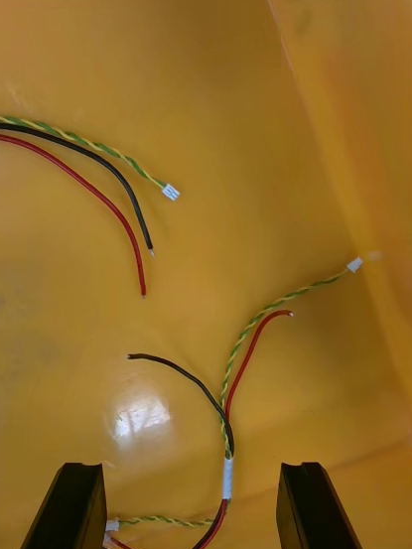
**Question:** Could you estimate how far the spot at column 242, row 440 is from the camera (centimeters)?
**Answer:** 19.4 centimetres

**Question:** How far into the scene is the spot at column 195, row 438, counting from the camera (centimeters)?
**Answer:** 19.1 centimetres

**Question:** Depth of the spot at column 159, row 123 from the viewer (centimeters)?
**Answer:** 13.6 centimetres

**Question:** Estimate the true distance between the spot at column 242, row 440 and the spot at column 341, row 425. Use centimeters.
**Answer:** 5.0 centimetres

**Question:** Which sits further from the lens, the spot at column 263, row 41 or the spot at column 341, row 425?
**Answer:** The spot at column 341, row 425

